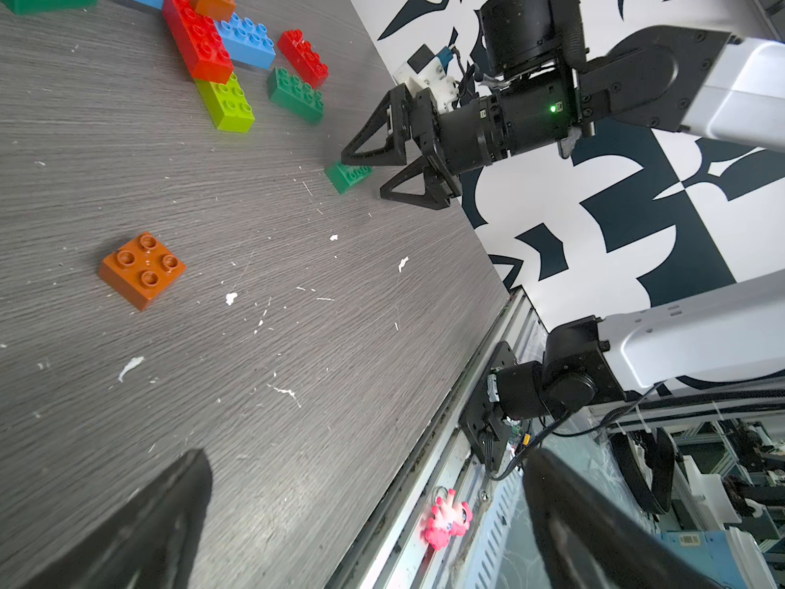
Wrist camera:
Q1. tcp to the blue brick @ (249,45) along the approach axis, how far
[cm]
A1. 32.2 cm

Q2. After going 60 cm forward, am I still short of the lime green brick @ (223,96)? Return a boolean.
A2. False

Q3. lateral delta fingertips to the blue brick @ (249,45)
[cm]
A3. Left: 10.9 cm

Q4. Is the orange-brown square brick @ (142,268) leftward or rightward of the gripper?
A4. Left

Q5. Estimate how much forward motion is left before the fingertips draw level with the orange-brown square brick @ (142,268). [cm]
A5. 11.7 cm

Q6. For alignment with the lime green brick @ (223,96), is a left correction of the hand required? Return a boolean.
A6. True

